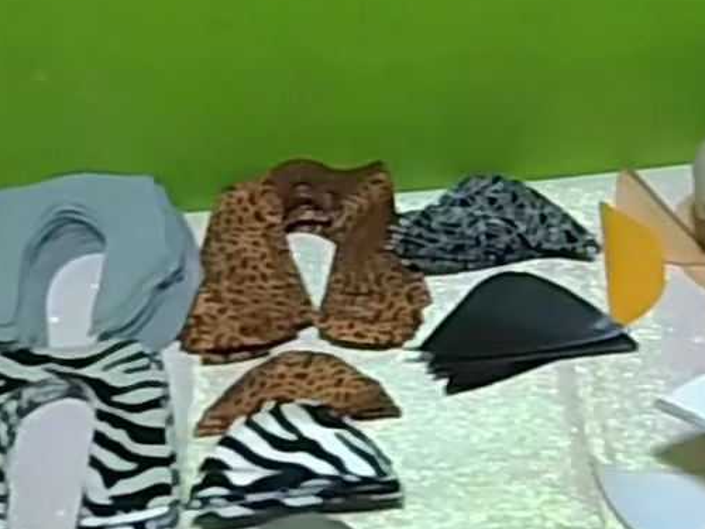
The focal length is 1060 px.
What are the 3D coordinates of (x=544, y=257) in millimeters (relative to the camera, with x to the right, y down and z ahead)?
(144, -5, 781)

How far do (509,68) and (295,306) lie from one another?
0.23m

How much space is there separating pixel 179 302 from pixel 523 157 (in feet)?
0.91

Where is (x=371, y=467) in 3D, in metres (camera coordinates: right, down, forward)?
(0.014, 0.122, 0.658)

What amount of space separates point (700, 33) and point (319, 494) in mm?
395

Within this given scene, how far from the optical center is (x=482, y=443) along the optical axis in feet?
2.33

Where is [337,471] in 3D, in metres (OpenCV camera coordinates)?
(-0.006, 0.123, 0.656)

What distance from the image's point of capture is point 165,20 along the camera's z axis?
0.69 meters

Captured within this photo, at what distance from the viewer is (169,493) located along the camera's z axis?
27.36 inches

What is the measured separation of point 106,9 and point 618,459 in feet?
1.42

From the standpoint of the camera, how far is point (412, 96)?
768 millimetres

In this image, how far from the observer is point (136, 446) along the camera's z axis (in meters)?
0.71

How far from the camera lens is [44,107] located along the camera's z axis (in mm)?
761

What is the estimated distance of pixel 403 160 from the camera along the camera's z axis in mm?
812

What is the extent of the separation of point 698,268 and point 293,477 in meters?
0.33

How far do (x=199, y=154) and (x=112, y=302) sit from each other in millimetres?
123

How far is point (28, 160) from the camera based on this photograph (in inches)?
31.88

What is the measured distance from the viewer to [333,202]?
0.78m
